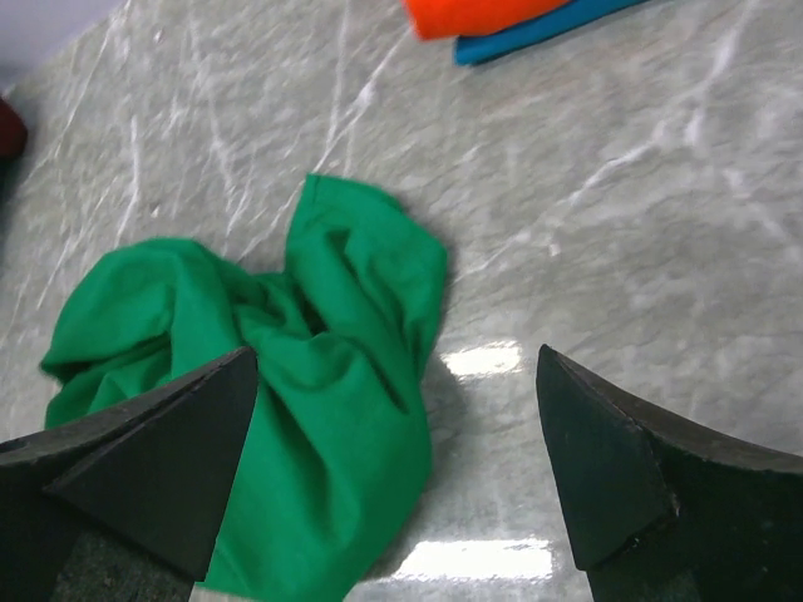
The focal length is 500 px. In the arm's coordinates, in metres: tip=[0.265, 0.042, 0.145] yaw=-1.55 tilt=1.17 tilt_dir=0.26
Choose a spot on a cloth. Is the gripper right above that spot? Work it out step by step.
Cloth: pixel (341, 326)
Where the gripper would land: (526, 383)
Gap right in the picture ~ -0.089 m
Gap up in the picture ~ 0.032 m
Picture right, in the arm's axes = (cos(yaw), sin(yaw)) = (cos(-1.55), sin(-1.55)) = (0.021, -1.000)
Picture up, in the arm's axes = (-sin(yaw), cos(yaw)) = (1.000, 0.021)
Move = gap right * picture right + gap up * picture up = -0.089 * (0.021, -1.000) + 0.032 * (1.000, 0.021) = (0.030, 0.090) m
New position = tip + move = (0.265, 0.042) + (0.030, 0.090) = (0.295, 0.132) m
Distance to move = sqrt(0.030**2 + 0.090**2) = 0.095 m
Lined up (within 0.02 m)? 0.095 >= 0.02, so no
